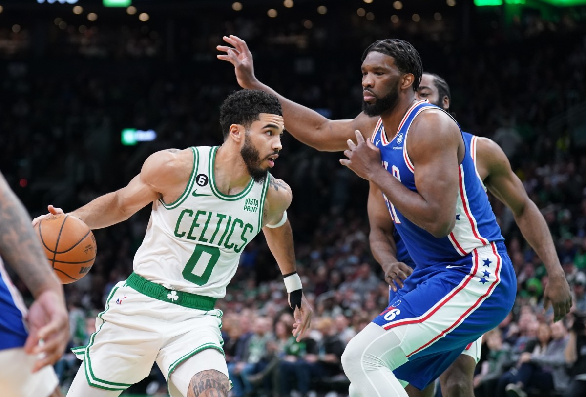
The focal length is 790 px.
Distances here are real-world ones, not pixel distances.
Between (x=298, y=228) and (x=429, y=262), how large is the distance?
54.5ft

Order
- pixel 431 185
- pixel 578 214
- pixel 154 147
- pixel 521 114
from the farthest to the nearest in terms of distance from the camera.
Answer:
pixel 154 147, pixel 521 114, pixel 578 214, pixel 431 185

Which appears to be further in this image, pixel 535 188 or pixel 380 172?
pixel 535 188

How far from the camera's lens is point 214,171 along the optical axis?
16.9 ft

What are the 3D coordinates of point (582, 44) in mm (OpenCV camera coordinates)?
(7844, -4177, 21328)

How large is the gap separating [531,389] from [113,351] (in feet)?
22.8

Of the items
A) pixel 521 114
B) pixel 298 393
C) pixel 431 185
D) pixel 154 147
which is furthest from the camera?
pixel 154 147

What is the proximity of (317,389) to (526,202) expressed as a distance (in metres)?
7.67

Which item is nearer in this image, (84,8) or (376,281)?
(376,281)

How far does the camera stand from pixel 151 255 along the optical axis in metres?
5.12

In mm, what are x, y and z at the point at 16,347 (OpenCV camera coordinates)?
(-1005, 544, 2857)

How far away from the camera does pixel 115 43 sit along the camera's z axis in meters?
30.2

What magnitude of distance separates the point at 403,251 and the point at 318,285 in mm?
11056

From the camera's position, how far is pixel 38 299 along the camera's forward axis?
271cm

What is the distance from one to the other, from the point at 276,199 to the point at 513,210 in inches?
64.2

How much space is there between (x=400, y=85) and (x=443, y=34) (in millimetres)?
23061

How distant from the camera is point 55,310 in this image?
267 centimetres

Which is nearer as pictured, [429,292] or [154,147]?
[429,292]

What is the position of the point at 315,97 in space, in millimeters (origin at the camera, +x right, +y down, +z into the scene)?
(705, -3199, 24953)

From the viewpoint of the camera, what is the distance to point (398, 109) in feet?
15.6

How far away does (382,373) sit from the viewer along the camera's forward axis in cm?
439

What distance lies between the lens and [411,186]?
4.58 meters

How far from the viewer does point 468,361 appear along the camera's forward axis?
17.9ft
